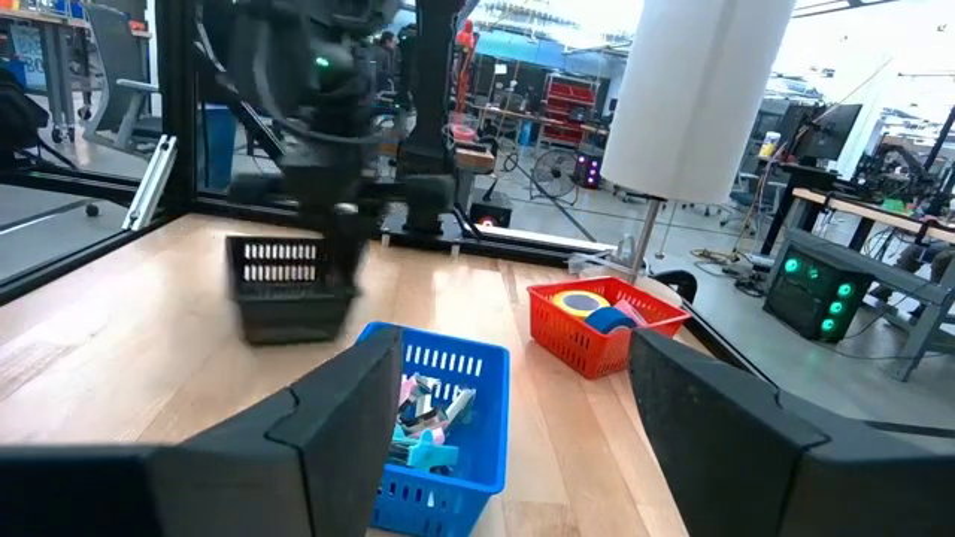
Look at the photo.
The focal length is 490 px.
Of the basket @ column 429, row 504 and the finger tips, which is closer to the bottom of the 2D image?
the basket @ column 429, row 504
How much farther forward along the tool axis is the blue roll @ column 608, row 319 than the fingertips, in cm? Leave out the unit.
31.9
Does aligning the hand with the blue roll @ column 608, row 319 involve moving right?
yes
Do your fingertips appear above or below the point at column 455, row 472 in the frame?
above
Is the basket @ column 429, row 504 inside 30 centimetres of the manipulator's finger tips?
yes
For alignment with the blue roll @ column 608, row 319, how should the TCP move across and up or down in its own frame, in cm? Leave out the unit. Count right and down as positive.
11.5, 15.3
